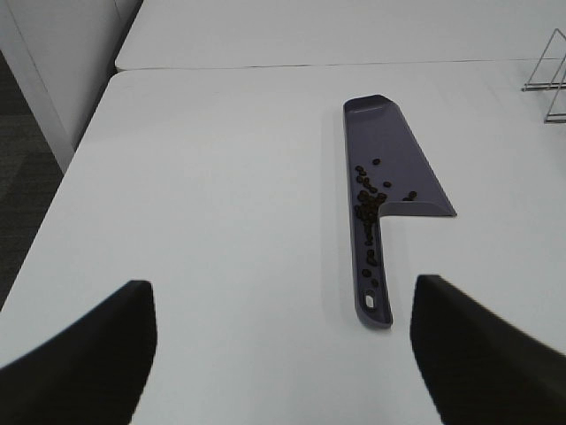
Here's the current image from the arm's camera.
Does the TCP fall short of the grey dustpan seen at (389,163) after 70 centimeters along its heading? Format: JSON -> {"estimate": false}
